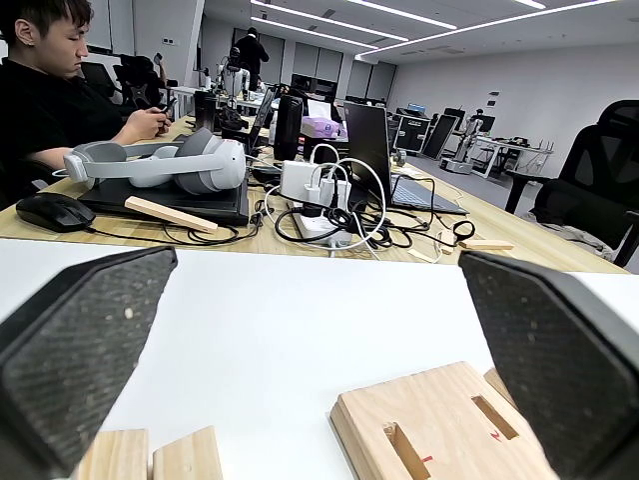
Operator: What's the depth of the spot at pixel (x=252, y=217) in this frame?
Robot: Somewhere near 58.5 centimetres.
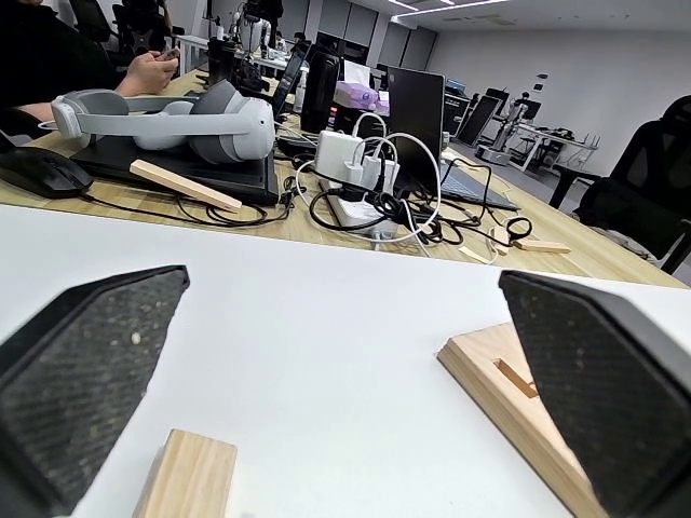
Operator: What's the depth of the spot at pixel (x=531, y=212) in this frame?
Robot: Somewhere near 87.7 centimetres.
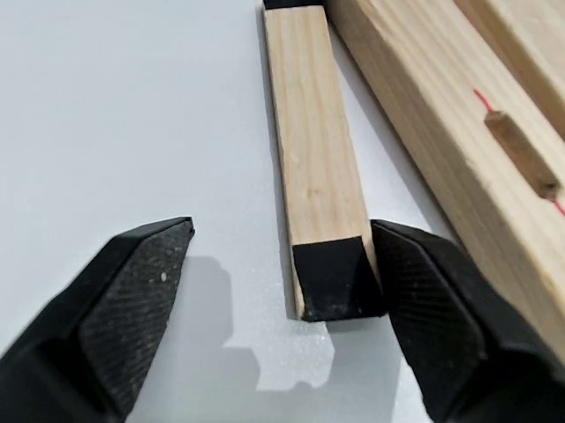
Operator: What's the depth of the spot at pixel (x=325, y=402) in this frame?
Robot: Somewhere near 8.7 centimetres.
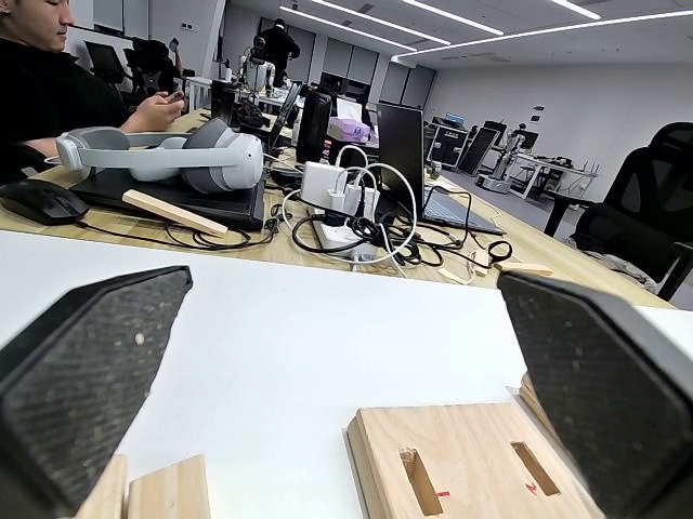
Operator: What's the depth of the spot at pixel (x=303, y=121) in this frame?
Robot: Somewhere near 106.3 centimetres.
